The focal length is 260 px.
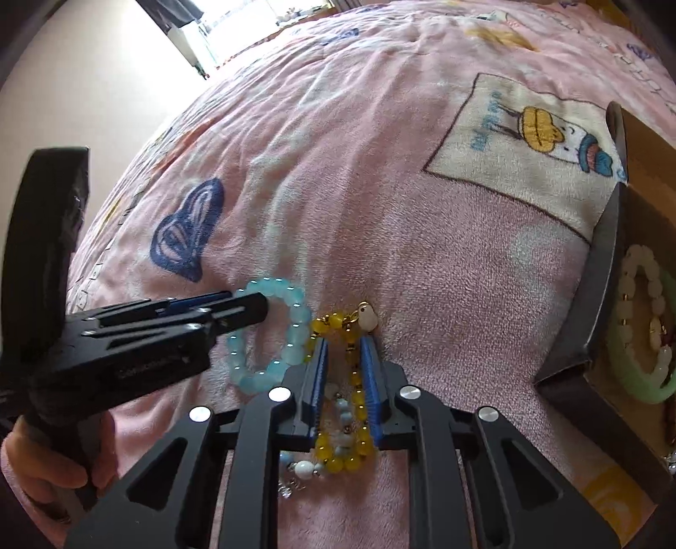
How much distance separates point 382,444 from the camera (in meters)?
0.064

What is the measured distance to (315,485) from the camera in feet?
0.309

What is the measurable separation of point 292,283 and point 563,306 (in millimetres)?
137

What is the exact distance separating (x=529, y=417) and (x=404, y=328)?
0.216 feet

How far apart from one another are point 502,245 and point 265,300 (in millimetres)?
127

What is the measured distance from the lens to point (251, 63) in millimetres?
549

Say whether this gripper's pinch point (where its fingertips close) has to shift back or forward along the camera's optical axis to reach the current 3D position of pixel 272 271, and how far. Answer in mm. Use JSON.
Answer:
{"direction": "forward", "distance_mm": 24}

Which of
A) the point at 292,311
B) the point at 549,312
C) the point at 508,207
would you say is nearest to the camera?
the point at 549,312

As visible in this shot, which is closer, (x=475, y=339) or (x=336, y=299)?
(x=475, y=339)

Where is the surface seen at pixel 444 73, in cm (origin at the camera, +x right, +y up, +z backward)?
(10.3, 20.3, -18.1)

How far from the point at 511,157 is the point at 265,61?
26.97 inches

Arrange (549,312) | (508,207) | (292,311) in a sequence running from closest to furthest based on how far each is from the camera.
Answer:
(549,312), (508,207), (292,311)

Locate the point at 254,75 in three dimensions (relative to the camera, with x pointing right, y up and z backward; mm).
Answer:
(-197, 467, -436)

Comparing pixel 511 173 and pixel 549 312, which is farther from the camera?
pixel 511 173

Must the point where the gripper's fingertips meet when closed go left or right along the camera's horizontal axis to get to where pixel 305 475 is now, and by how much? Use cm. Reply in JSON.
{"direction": "left", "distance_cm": 1.8}

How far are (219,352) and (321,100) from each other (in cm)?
25.0

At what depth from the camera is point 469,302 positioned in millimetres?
96

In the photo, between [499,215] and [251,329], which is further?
[251,329]

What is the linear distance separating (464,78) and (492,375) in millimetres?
250

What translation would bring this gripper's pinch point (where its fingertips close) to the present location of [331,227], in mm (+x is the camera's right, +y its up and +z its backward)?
(-6, 64, -11)

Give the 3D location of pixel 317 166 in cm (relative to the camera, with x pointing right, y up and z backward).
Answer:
(-1.6, 7.7, -16.7)

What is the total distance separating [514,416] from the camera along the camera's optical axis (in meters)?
0.071

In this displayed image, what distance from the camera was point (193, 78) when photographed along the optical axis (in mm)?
1349

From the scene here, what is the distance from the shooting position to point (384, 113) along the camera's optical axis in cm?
16.6

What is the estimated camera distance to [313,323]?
128 mm

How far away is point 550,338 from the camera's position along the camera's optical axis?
0.250ft

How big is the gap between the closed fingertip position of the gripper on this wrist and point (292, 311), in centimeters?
3.4
